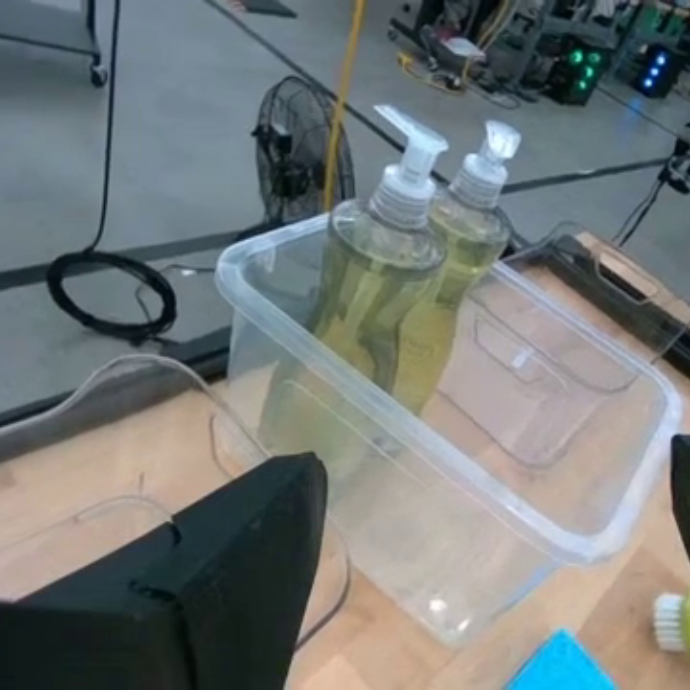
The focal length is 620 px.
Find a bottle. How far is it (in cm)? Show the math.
Location: (470, 227)
Edges: (397, 372), (515, 129)
Size in the image = √((515 - 397)² + (372 - 129)²) = 270 px
Real size ≈ 15.1 cm
Depth = focal length · real size / size in the image = 620 · 15.1 / 270 = 34.7 cm
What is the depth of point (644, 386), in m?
0.414
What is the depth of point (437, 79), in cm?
443.1
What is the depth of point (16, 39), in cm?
238.8
